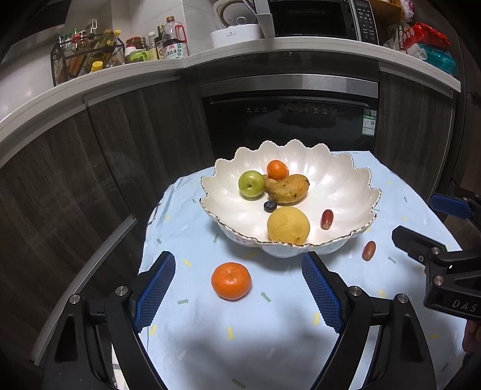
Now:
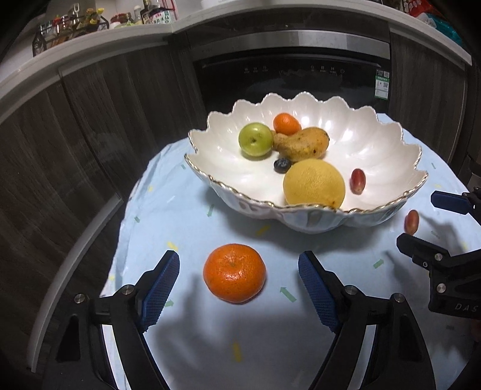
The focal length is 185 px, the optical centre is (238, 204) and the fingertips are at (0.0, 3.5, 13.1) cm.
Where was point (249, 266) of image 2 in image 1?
[240, 276]
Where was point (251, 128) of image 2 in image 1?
[248, 175]
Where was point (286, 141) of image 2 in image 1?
[274, 187]
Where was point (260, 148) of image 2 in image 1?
[254, 191]
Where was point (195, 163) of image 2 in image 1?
[206, 206]
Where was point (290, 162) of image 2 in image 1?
[276, 203]
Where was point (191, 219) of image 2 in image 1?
[200, 243]
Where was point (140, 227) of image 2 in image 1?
[162, 247]
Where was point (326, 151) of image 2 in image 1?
[307, 193]
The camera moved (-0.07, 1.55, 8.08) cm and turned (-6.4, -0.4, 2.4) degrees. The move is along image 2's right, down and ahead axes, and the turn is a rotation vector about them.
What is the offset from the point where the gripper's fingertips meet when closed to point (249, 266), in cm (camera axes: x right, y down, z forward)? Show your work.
In image 1: (240, 276)
Lens distortion: too large to triangulate
Depth ≈ 12.0 cm
Right of the camera ≈ 0.7 cm
Down from the camera ≈ 4.2 cm
Offset = (right, down, depth) - fingertips = (0.7, 4.2, 12.0) - (0.0, 3.5, 13.1) = (0.7, 0.7, -1.1) cm
Would the fingertips close on that exact spot? yes
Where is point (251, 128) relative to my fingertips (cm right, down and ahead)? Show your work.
In image 1: (248, 175)
Lens distortion: too large to triangulate
Depth ≈ 22.8 cm
Right of the camera ≈ 1.8 cm
Down from the camera ≈ -10.0 cm
Offset = (right, down, depth) - fingertips = (1.8, -10.0, 22.8) - (0.0, 3.5, 13.1) = (1.8, -13.5, 9.7) cm
Would the fingertips close on that exact spot? no
